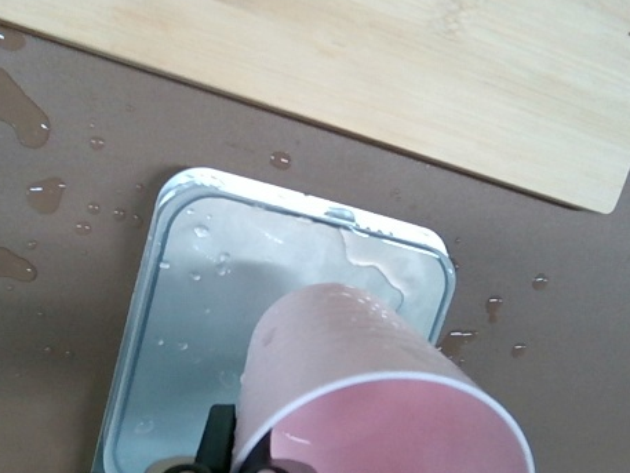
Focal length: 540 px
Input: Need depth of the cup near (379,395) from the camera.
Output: about 7.7 inches
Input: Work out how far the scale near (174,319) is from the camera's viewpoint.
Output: about 8.8 inches
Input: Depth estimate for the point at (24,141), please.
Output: about 9.0 inches
